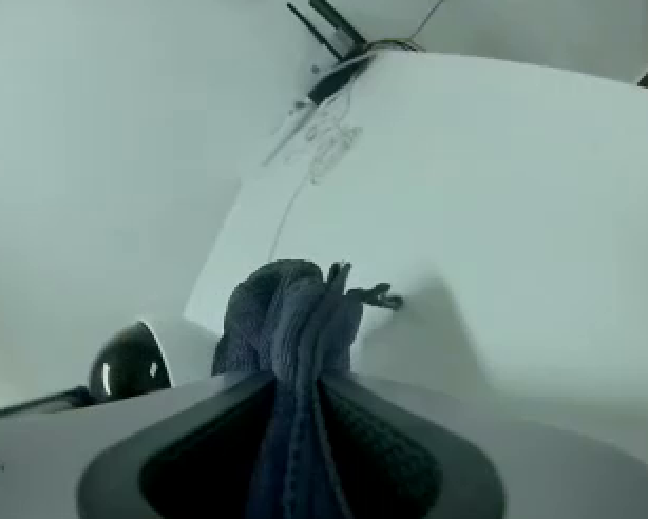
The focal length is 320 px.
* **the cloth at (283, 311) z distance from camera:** 12 centimeters
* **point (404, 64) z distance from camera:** 44 centimeters
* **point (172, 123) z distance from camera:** 93 centimeters
